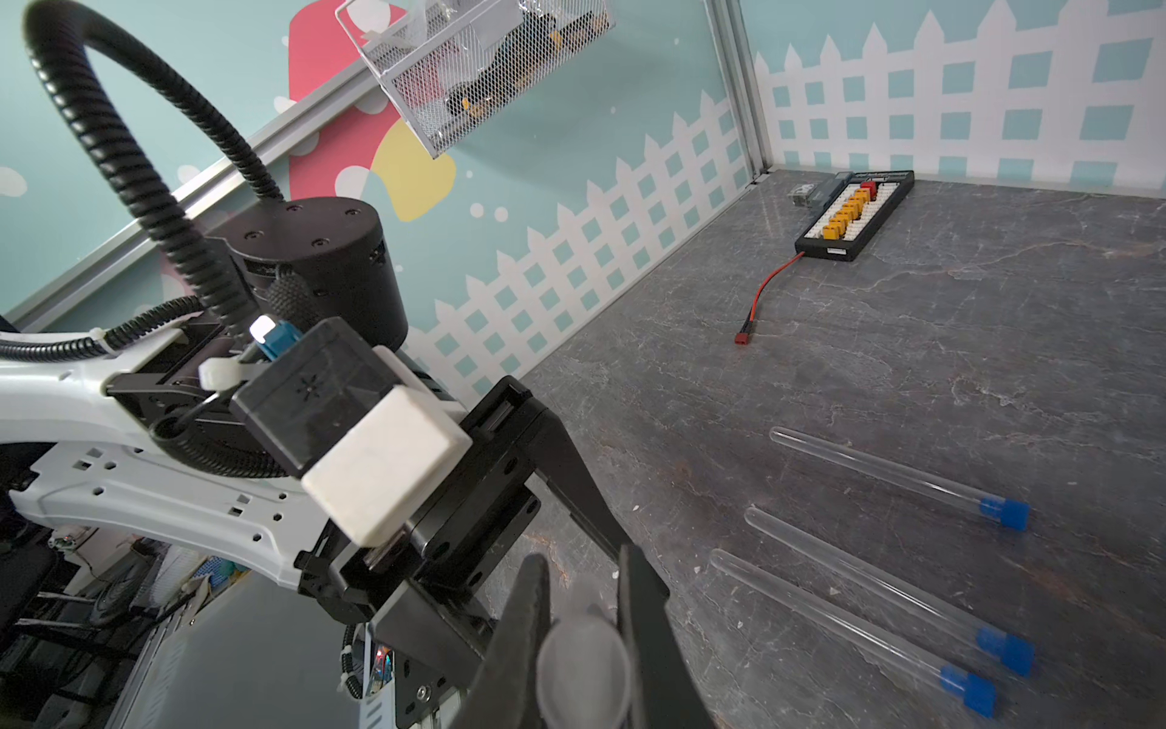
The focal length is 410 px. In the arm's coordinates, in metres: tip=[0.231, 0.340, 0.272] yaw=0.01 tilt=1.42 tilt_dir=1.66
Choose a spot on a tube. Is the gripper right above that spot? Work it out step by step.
Tube: pixel (993, 507)
Where the gripper would land: below the picture
Gap right in the picture ≈ 0.174 m
Gap up in the picture ≈ 0.112 m
Picture right, in the arm's axes = (cos(yaw), sin(yaw)) = (cos(0.01), sin(0.01)) = (1.000, 0.010)
Picture up, in the arm's axes = (-sin(yaw), cos(yaw)) = (-0.010, 1.000)
Move = gap right × picture right + gap up × picture up = 0.174 × (1.000, 0.010) + 0.112 × (-0.010, 1.000) = (0.173, 0.114) m
Goal = tip + move = (0.231, 0.340) + (0.173, 0.114) = (0.404, 0.454) m
Distance to move = √(0.173² + 0.114²) = 0.207 m
Lined up (within 0.02 m)? 0.207 ≥ 0.02, so no
